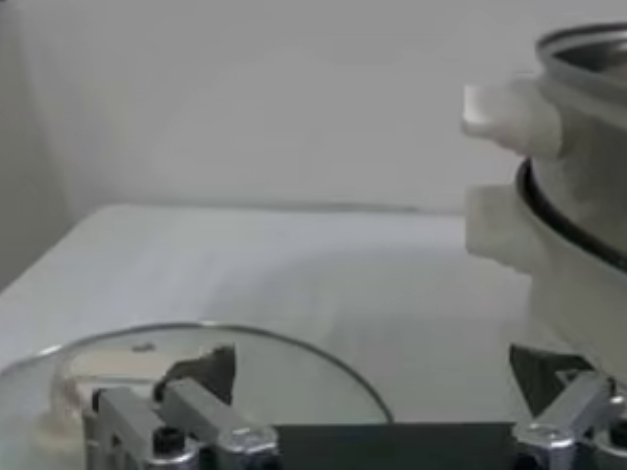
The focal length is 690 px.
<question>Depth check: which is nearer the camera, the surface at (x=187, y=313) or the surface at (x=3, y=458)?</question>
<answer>Between the surface at (x=187, y=313) and the surface at (x=3, y=458), the one that comes first in depth is the surface at (x=3, y=458).</answer>
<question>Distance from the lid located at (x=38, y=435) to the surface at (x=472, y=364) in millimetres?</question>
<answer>The straight-line distance between the surface at (x=472, y=364) and the lid located at (x=38, y=435) is 272mm.</answer>
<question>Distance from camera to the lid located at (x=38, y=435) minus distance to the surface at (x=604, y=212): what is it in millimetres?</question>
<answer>With the surface at (x=604, y=212) set to zero depth, the lid located at (x=38, y=435) sits at 110mm.</answer>
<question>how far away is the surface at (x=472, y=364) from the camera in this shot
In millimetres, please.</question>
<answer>The surface at (x=472, y=364) sits 469mm from the camera.</answer>
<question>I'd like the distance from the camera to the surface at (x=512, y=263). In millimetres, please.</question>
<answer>The z-distance from the camera to the surface at (x=512, y=263) is 334mm.</answer>
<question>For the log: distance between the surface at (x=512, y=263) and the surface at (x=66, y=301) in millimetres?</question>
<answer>Measured in 3D, the distance from the surface at (x=512, y=263) to the surface at (x=66, y=301) is 372mm.</answer>
